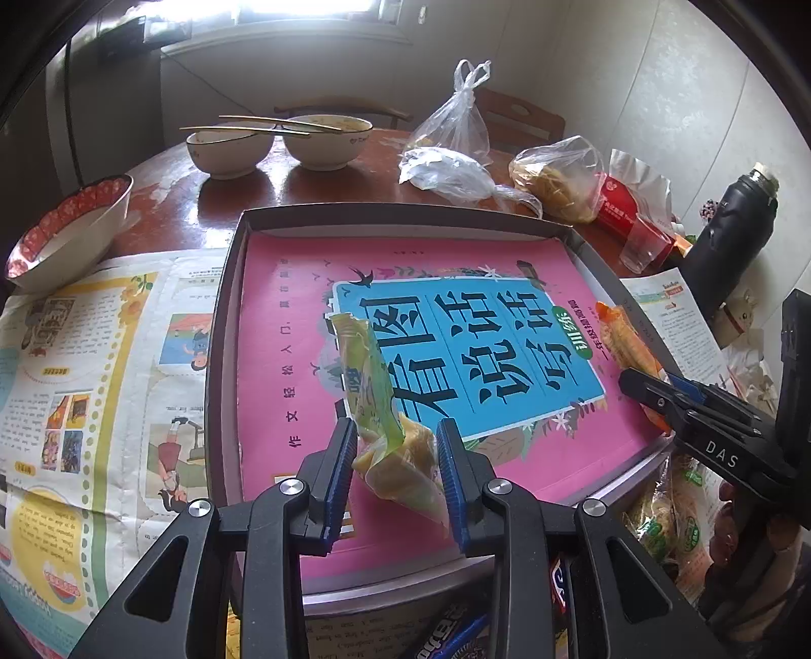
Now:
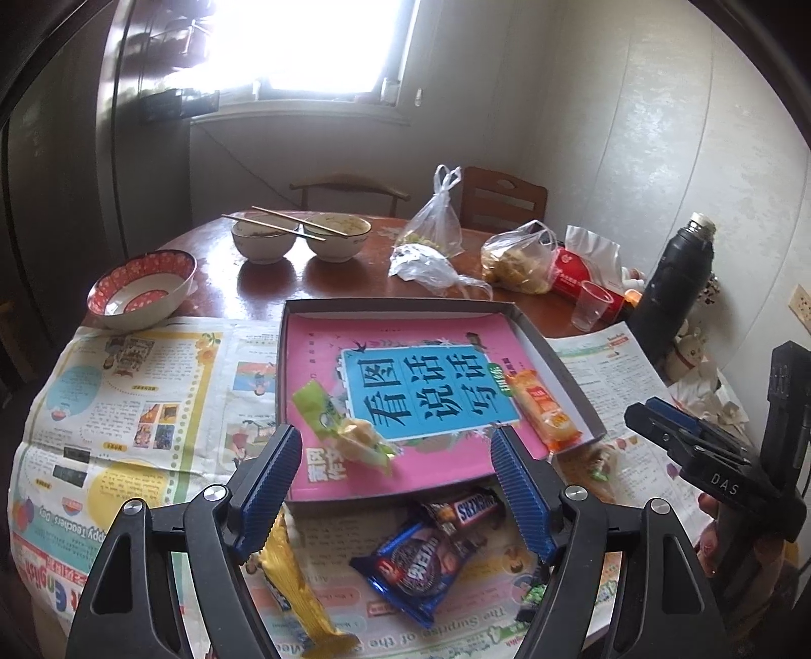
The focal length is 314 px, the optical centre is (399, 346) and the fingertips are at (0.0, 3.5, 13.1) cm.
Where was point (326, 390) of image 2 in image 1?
[308, 355]
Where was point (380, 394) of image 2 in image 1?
[403, 360]
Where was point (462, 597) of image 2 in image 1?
out of view
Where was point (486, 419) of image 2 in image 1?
[566, 398]
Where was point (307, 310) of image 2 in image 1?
[278, 224]
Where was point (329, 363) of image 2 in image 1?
[312, 307]
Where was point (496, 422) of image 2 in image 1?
[578, 401]
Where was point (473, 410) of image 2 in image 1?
[547, 382]
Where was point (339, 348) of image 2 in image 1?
[329, 281]
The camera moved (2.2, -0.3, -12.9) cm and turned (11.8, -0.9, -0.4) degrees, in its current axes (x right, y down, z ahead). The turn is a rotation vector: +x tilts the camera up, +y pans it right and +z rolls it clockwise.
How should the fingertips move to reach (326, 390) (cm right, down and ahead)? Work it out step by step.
Match in image 1: (308, 355)
Lens distortion: small
Without the rotation = (308, 355) rotated by (-11.8, 0.9, 0.4) degrees = (311, 420)
Parallax in y = 420 - 390 = 30 px
Pixels from centre = 420 - 346 = 74 px
Depth = (focal length × move down - pixels from centre × move ahead) / parallax = (314 × (-0.3) - 74 × (-12.9)) / 30 = (-94.2 - (-954.6)) / 30 = 860.4 / 30 = 28.7 cm
Right of the camera = (x - centre x) × depth / focal length = (326 - 399) × 28.7 / 314 = -6.7 cm
Down from the camera = (y - centre y) × depth / focal length = (390 - 346) × 28.7 / 314 = 4.0 cm
Offset = (right, down, depth) - fingertips = (-6.7, 4.0, 28.7) - (0.0, 3.5, 13.1) = (-6.7, 0.5, 15.6) cm
If I closed now, would that point be between the fingertips? no
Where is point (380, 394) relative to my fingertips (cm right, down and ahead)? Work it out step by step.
Match in image 1: (403, 360)
Lens distortion: small
Without the rotation = (403, 360) rotated by (-11.8, 0.9, 0.4) degrees = (408, 426)
Parallax in y = 426 - 394 = 32 px
Pixels from centre = 426 - 346 = 80 px
Depth = (focal length × move down - pixels from centre × move ahead) / parallax = (314 × (-0.3) - 80 × (-12.9)) / 32 = (-94.2 - (-1032)) / 32 = 937.8 / 32 = 29.3 cm
Right of the camera = (x - centre x) × depth / focal length = (380 - 399) × 29.3 / 314 = -1.8 cm
Down from the camera = (y - centre y) × depth / focal length = (394 - 346) × 29.3 / 314 = 4.5 cm
Offset = (right, down, depth) - fingertips = (-1.8, 4.5, 29.3) - (0.0, 3.5, 13.1) = (-1.8, 1.0, 16.2) cm
If I closed now, would that point be between the fingertips? no
